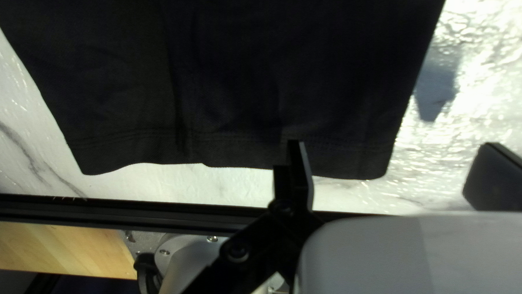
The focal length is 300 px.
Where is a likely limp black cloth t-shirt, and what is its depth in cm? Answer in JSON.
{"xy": [180, 81], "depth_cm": 15.4}
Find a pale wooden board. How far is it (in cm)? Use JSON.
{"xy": [42, 248], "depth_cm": 32.9}
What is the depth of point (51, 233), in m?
0.306
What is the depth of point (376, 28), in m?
0.133
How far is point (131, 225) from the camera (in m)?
0.246
